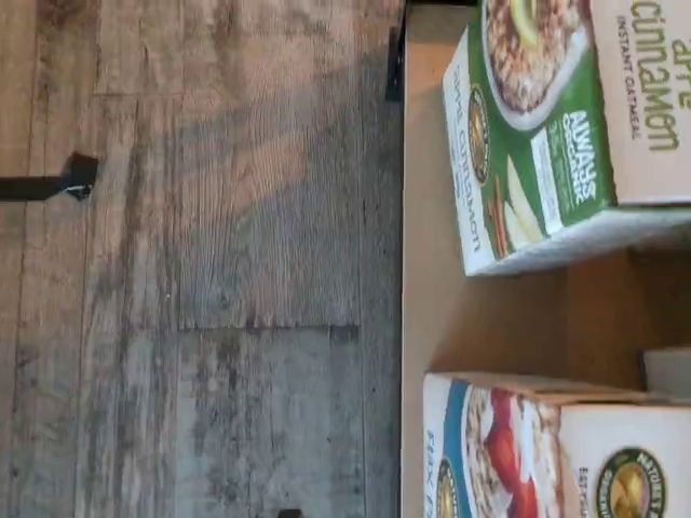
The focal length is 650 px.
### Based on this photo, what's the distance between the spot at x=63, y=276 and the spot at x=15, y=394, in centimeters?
8.9

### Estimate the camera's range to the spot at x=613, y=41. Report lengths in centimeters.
20.4

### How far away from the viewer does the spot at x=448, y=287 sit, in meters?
0.400

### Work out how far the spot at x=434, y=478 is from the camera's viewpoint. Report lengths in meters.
0.326

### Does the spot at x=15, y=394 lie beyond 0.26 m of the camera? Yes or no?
Yes

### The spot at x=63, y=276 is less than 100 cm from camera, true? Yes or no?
Yes

